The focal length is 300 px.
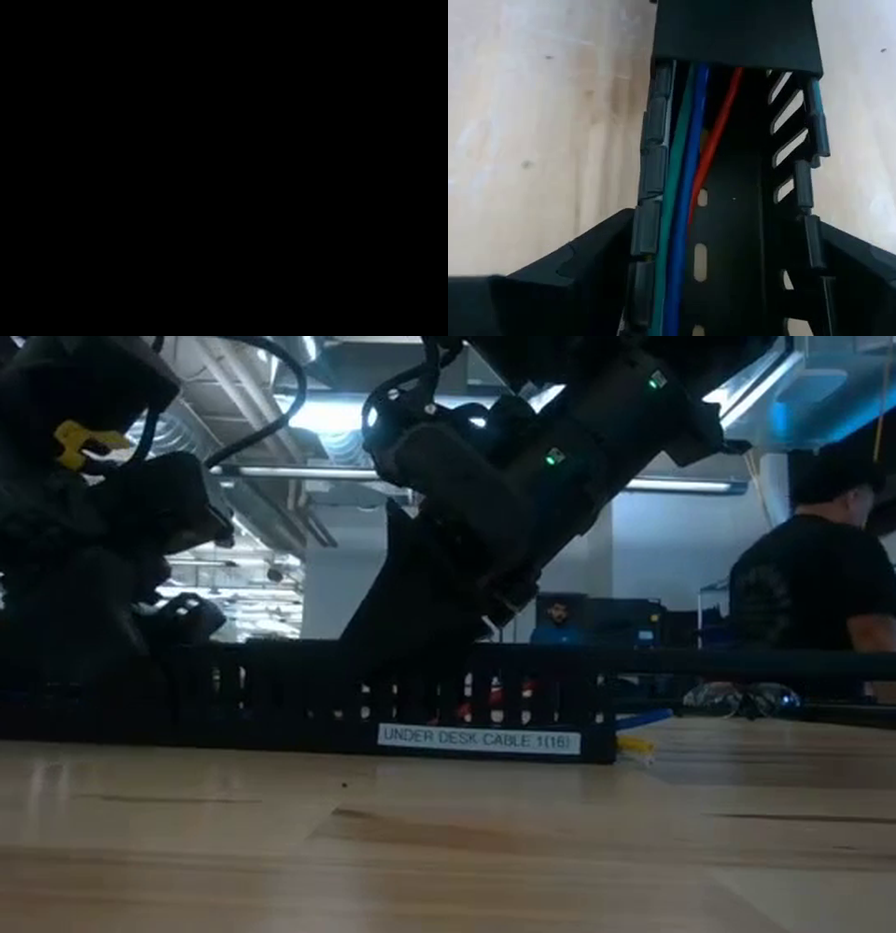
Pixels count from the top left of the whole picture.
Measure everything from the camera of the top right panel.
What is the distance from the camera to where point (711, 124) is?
4.66 inches

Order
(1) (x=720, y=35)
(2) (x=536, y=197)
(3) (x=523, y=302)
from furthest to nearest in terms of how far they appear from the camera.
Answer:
(2) (x=536, y=197), (1) (x=720, y=35), (3) (x=523, y=302)

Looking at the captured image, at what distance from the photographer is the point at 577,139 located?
0.406 feet

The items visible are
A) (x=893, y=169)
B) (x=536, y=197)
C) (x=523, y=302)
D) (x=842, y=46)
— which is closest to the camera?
(x=523, y=302)

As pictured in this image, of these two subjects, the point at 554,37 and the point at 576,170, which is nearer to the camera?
the point at 576,170

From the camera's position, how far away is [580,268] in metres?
0.062

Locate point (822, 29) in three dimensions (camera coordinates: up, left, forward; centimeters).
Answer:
(7.7, -8.4, 16.7)

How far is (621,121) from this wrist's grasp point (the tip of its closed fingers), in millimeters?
55

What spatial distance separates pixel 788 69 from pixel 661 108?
4.0cm

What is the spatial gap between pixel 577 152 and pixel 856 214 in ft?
0.389

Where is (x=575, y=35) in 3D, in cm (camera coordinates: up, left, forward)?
(6.3, 4.6, 14.4)

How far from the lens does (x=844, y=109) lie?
5.75 inches

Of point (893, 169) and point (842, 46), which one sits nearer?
point (893, 169)

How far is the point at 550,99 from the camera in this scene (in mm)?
129

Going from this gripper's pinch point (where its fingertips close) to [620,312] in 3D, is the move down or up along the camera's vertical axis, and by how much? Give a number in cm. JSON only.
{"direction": "down", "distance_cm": 2.1}

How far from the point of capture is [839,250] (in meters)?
0.071

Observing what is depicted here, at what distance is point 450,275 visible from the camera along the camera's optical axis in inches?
3.95

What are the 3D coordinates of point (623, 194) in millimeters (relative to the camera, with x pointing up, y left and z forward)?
(-10, 19, 117)

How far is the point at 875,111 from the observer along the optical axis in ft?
0.486

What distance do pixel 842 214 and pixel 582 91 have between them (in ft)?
0.401

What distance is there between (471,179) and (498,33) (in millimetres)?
71

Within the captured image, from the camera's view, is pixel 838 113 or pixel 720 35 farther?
pixel 838 113

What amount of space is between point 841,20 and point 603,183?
0.163 m

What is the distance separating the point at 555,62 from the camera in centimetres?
13.7

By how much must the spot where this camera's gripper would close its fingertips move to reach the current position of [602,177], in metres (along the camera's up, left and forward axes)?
(0.017, 0.038, 0.010)

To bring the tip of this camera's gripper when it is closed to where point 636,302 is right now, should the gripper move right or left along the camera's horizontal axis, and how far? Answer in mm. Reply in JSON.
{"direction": "left", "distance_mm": 18}

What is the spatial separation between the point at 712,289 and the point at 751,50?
76 millimetres
